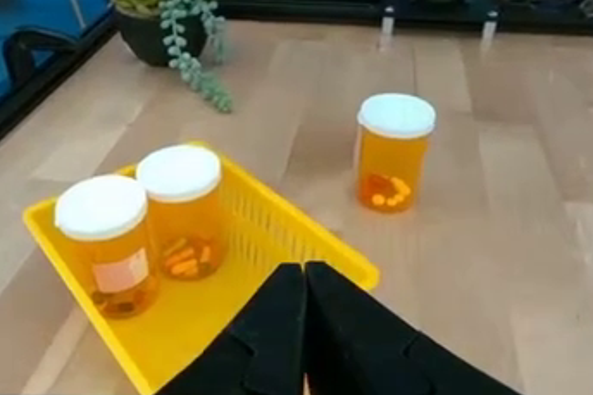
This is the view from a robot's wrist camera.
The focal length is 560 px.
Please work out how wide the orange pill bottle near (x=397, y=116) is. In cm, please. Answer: approx. 4.0cm
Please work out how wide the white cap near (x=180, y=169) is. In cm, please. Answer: approx. 4.4cm
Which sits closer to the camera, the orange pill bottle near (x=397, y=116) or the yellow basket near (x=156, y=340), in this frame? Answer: the yellow basket
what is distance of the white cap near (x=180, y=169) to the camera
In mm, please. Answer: approx. 299mm
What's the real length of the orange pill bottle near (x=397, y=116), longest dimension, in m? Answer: approx. 0.076m
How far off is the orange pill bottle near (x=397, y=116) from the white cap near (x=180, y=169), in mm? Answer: approx. 140mm
